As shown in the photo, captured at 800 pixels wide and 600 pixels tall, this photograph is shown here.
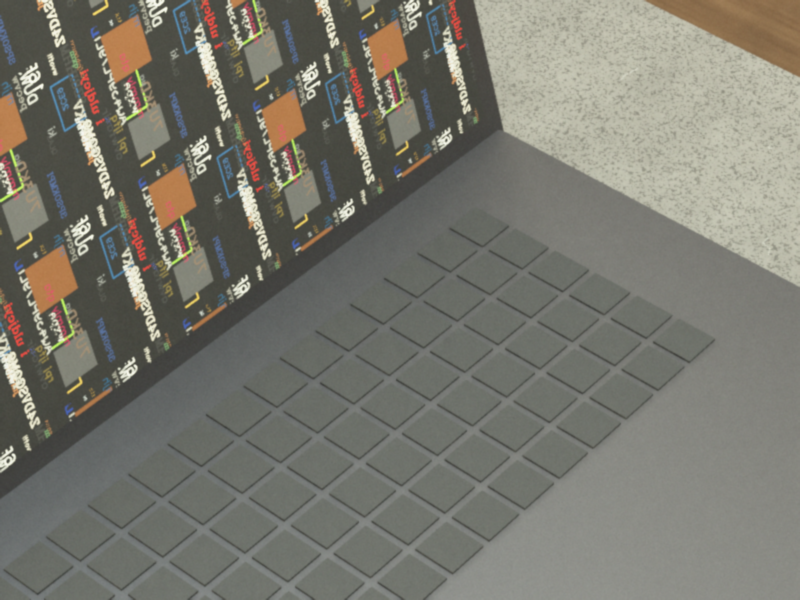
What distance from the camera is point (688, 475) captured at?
83.3 cm

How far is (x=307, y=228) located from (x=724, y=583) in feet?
0.693

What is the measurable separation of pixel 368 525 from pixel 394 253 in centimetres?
13.8

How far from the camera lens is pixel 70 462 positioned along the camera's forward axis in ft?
2.732

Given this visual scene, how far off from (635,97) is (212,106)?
0.736ft

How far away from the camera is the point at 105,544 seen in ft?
2.642

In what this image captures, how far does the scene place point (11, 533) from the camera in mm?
808

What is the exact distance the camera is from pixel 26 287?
2.656 ft

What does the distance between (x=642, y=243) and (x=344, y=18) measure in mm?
141

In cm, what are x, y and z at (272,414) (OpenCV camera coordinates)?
(-4.4, 4.0, 85.1)

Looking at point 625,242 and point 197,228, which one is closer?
point 197,228

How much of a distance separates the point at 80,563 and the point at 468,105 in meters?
0.261

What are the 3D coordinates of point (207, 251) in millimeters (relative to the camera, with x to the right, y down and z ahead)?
(-68, -17, 867)

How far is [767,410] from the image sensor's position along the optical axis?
857 mm

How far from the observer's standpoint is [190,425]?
0.847 m

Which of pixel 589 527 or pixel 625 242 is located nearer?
pixel 589 527

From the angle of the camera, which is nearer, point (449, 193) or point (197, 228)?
point (197, 228)

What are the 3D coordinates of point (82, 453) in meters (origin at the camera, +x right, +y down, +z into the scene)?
(-0.108, 0.052, 0.836)

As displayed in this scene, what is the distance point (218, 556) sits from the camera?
0.801 metres

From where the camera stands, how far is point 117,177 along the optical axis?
32.66 inches

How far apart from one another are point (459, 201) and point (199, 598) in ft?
0.720
